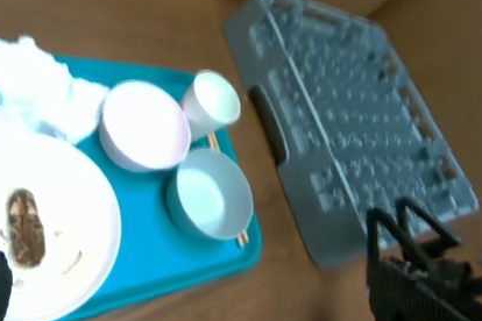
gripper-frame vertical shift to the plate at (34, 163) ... 12.4 cm down.
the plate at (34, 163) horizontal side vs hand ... Left.
